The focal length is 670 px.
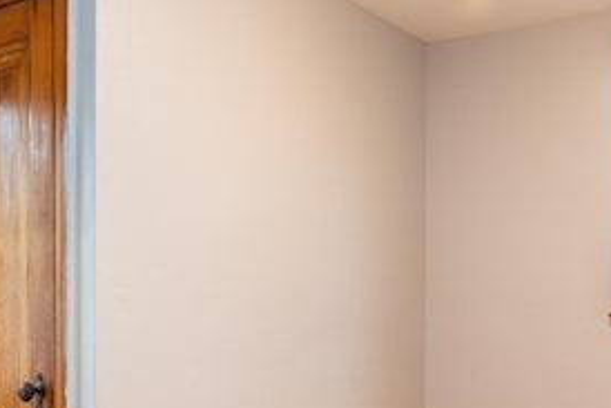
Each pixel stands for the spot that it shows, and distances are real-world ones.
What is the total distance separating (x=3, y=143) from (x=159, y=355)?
85 centimetres

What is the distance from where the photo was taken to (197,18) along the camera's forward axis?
2260mm

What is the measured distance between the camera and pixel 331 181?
2.93 metres

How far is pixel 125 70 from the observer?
199cm

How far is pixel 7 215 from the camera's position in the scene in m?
2.15

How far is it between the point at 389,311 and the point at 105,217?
5.91 ft

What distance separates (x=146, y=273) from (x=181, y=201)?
10.7 inches

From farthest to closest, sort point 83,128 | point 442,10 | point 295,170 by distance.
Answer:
point 442,10 → point 295,170 → point 83,128

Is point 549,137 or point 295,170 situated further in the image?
point 549,137

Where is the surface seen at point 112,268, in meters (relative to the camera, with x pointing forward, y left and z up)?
(1.93, 0.56, -0.19)

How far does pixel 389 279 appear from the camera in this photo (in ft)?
11.0

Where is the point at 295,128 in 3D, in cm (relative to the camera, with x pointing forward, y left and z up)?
(272, 4, 30)

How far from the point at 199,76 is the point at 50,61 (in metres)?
0.46

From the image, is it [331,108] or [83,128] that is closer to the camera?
[83,128]

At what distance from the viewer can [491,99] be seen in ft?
11.6

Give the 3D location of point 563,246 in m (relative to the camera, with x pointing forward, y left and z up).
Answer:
(3.29, -1.27, -0.22)

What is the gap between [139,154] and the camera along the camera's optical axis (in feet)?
6.66

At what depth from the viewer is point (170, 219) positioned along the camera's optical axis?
6.99 ft

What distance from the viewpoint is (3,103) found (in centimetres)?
219

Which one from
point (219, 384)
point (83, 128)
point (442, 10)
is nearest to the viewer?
point (83, 128)

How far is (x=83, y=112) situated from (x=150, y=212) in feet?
1.14

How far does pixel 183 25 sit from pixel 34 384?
1209mm

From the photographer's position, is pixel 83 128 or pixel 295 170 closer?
pixel 83 128
